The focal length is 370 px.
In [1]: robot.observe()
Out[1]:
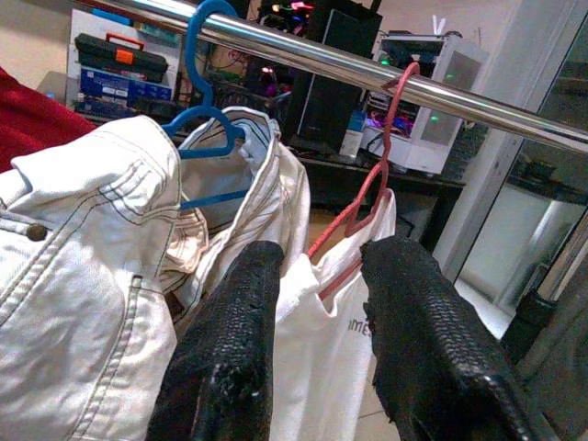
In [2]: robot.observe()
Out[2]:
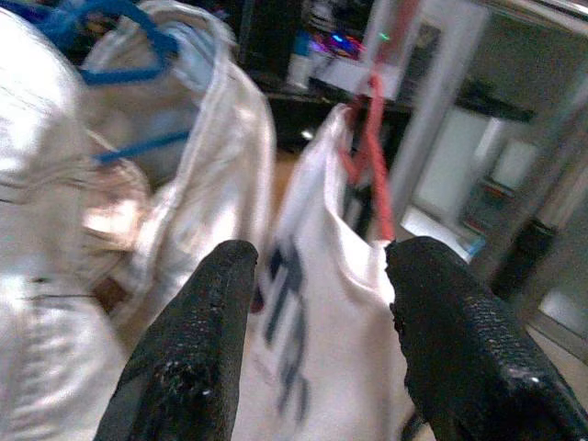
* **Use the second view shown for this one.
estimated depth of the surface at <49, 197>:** 15.5 cm
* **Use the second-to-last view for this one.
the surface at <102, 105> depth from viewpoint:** 100.3 cm
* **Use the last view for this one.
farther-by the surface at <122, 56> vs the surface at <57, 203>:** 6.5 cm
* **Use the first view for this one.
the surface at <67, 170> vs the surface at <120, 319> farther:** The surface at <120, 319>
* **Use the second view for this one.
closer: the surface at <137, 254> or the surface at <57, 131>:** The surface at <57, 131>
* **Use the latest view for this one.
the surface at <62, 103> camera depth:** 14.7 cm
